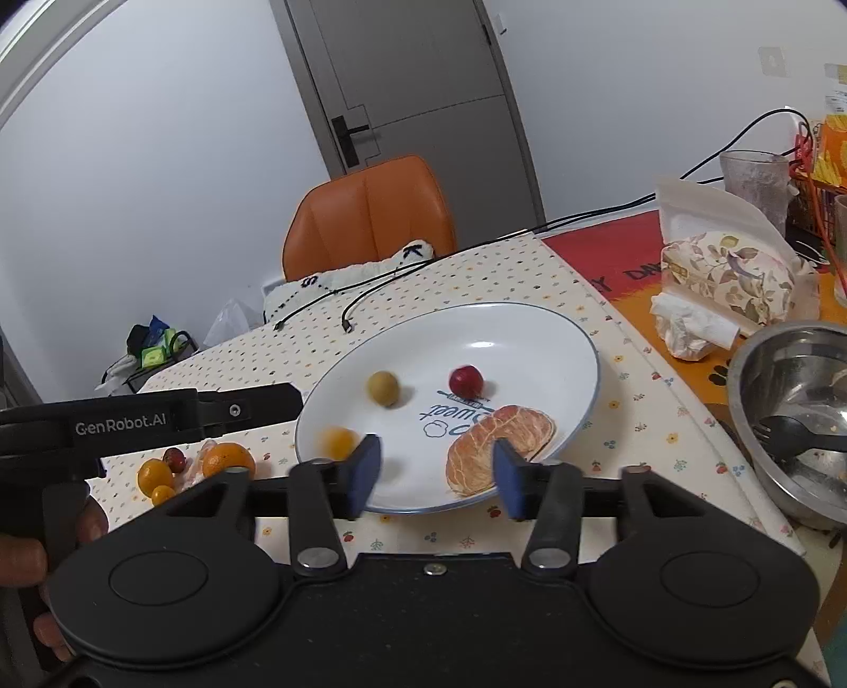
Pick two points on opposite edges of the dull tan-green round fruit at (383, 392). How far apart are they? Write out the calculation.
Actual span ≈ 2.6 cm
Opposite edges: (383, 371), (383, 406)
Apparent span = 406 − 371 = 35 px
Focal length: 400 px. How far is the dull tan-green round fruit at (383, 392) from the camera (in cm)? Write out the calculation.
Depth = focal length × actual span ÷ apparent span = 400 × 2.6 ÷ 35 = 29.7 cm
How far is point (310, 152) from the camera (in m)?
1.503
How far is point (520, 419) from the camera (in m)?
0.223
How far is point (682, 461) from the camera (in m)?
0.182
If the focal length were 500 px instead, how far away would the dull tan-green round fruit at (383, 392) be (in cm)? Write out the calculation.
Depth = focal length × actual span ÷ apparent span = 500 × 2.6 ÷ 35 = 37.1 cm
